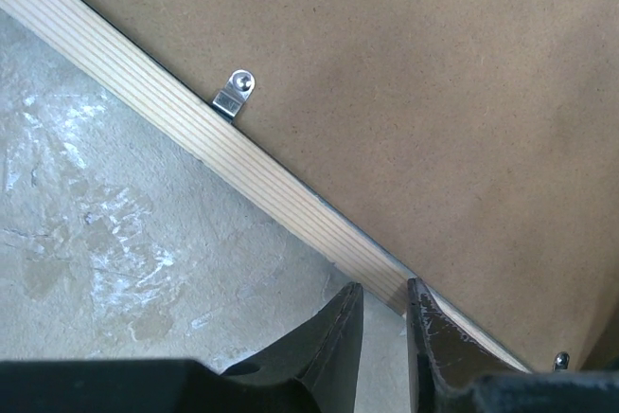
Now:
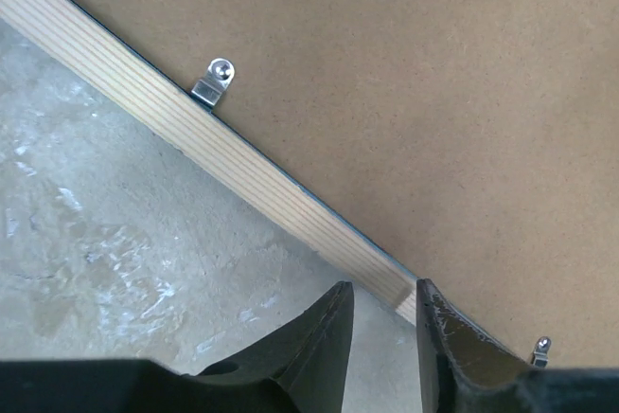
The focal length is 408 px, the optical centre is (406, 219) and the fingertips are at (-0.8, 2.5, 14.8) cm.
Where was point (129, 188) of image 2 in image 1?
[135, 149]
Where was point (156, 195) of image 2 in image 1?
[163, 158]
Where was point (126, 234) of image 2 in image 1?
[128, 196]
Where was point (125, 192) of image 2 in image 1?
[131, 153]
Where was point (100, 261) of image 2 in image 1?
[99, 223]
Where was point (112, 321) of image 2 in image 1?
[105, 288]
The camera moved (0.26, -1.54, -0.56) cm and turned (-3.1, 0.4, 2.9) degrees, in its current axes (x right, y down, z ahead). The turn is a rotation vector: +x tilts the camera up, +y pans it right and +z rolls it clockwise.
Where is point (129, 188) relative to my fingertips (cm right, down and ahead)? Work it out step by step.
Same point in image 1: (135, 149)
Lens distortion: small
Corrected for the turn = (135, 149) rotated by (3.1, -0.4, -2.9) degrees = (124, 140)
Shift in y = 140 - 188 = -48 px
Pixels from centre = 140 - 219 = -79 px
Depth = (focal length * move down - pixels from centre * move ahead) / shift = (408 * (-1.54) - (-79) * (-0.56)) / (-48) = (-628.32 - 44.24) / (-48) = -672.56 / (-48) = 14.0 cm
Right of the camera = (x - centre x) * depth / focal length = (129 - 406) * 14.0 / 408 = -9.5 cm
Down from the camera = (y - centre y) * depth / focal length = (188 - 219) * 14.0 / 408 = -1.1 cm
From the fingertips = (right, down, depth) - fingertips = (-9.5, -1.1, 14.0) - (-0.8, 2.5, 14.8) = (-8.7, -3.6, -0.8) cm
Between the fingers? no
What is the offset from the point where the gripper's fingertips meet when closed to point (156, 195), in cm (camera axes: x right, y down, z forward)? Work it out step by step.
Same point in image 1: (163, 158)
Lens distortion: small
Corrected for the turn = (163, 158) rotated by (3.1, -0.4, -2.9) degrees = (154, 148)
Shift in y = 148 - 195 = -47 px
Pixels from centre = 148 - 219 = -71 px
Depth = (focal length * move down - pixels from centre * move ahead) / shift = (408 * (-1.54) - (-71) * (-0.56)) / (-47) = (-628.32 - 39.76) / (-47) = -668.08 / (-47) = 14.2 cm
Right of the camera = (x - centre x) * depth / focal length = (156 - 406) * 14.2 / 408 = -8.7 cm
Down from the camera = (y - centre y) * depth / focal length = (195 - 219) * 14.2 / 408 = -0.8 cm
From the fingertips = (right, down, depth) - fingertips = (-8.7, -0.8, 14.2) - (-0.8, 2.5, 14.8) = (-7.9, -3.3, -0.6) cm
Between the fingers? no
